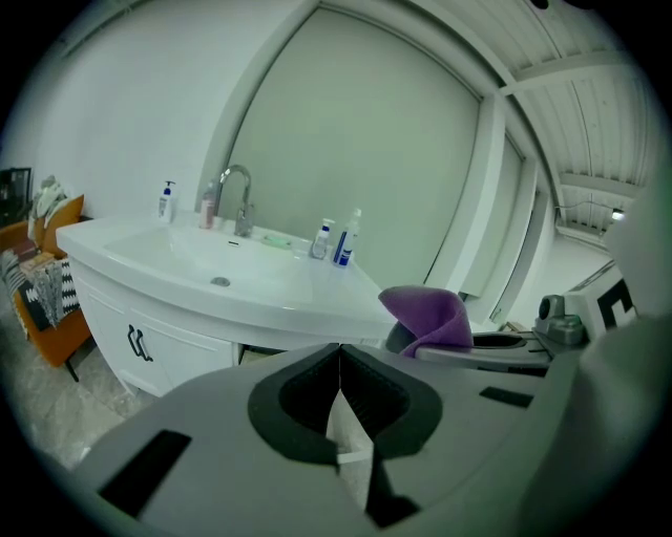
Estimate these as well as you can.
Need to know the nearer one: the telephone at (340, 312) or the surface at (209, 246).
I can't spot any telephone.
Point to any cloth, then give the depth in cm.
(431, 315), 12.2 cm
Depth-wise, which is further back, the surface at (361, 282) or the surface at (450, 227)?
The surface at (450, 227)
